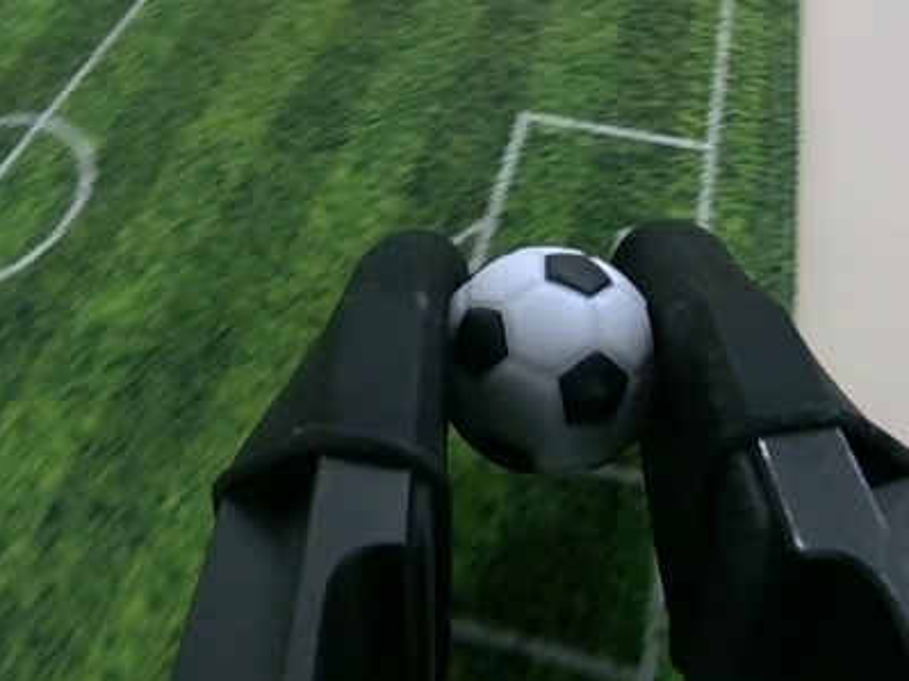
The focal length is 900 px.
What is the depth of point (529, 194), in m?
0.137
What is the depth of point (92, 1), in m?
0.182
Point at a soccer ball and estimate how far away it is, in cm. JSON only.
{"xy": [550, 322], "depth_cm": 8.0}
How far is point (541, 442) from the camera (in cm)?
8.0
